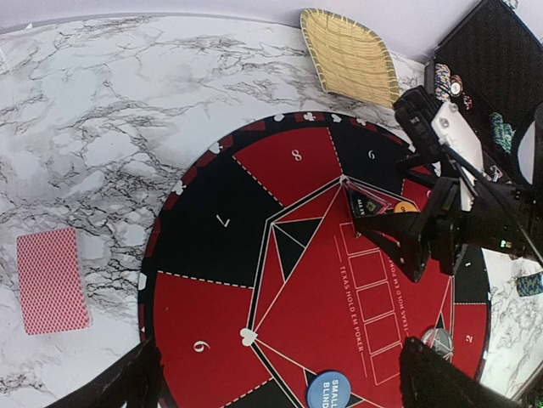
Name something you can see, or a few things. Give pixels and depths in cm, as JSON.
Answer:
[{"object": "blue disc", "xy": [329, 391], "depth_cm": 23.8}, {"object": "red-backed card", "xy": [53, 280], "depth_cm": 18.8}]

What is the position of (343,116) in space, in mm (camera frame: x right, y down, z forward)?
(91, -126, 372)

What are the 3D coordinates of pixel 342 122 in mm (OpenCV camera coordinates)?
(88, -116, 367)

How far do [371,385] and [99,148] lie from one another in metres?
0.380

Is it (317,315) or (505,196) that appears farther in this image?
(317,315)

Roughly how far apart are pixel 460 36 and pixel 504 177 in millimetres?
305

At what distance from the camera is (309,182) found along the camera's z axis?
316 mm

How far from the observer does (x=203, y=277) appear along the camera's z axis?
0.247m

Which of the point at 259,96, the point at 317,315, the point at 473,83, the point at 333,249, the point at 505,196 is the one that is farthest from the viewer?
the point at 473,83

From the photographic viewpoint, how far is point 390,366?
26.9 centimetres

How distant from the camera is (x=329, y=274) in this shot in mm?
286

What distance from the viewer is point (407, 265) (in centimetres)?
22.0

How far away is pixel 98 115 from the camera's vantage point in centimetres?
26.6

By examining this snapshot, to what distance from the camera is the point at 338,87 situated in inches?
14.02

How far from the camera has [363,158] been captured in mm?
357

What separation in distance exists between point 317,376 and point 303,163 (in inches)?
8.93

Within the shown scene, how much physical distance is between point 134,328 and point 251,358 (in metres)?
0.107

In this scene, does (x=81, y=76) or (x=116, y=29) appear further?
(x=116, y=29)
